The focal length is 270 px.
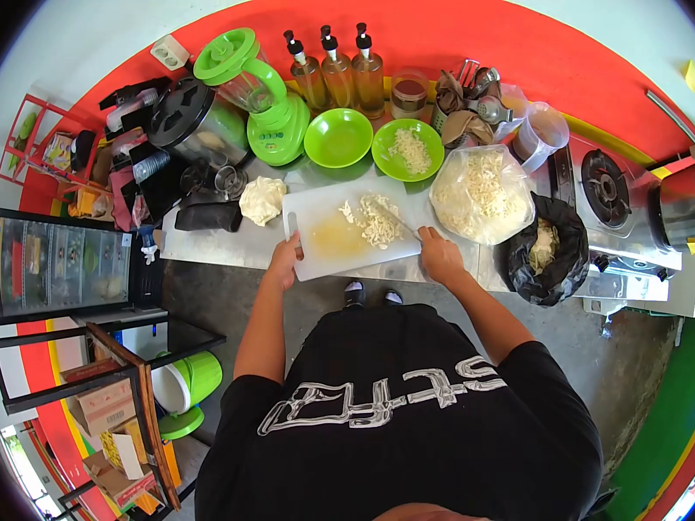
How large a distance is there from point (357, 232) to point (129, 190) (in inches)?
26.53

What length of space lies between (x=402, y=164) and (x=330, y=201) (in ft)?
0.660

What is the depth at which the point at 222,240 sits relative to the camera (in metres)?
0.718

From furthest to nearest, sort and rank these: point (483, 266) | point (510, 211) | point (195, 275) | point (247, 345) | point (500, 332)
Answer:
point (195, 275)
point (483, 266)
point (510, 211)
point (247, 345)
point (500, 332)

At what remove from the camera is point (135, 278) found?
1.341m

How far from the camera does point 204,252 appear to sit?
71.6 centimetres

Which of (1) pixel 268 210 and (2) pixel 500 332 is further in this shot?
(1) pixel 268 210

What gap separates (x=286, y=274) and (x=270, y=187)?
0.242 metres

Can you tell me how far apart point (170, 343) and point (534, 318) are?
242.5cm

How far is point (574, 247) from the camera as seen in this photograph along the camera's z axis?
44.8 centimetres

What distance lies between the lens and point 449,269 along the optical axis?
1.682 feet

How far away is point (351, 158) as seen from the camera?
0.682 metres

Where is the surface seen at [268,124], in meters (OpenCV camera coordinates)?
(-0.205, -0.345, 0.595)

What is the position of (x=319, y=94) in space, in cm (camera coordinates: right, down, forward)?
(-7.4, -41.7, 57.6)

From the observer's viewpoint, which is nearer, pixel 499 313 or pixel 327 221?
pixel 499 313

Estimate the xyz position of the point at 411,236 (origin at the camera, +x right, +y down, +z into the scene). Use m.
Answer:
(0.151, -0.057, 0.622)

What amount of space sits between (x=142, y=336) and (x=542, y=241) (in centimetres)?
208.4

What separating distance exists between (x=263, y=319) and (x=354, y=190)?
36.1 cm

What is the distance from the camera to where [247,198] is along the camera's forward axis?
64.5 cm

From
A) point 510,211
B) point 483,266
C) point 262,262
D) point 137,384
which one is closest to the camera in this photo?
point 510,211

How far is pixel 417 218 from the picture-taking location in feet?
2.053

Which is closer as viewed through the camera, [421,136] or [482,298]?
[482,298]

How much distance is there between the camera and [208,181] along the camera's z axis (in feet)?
2.126
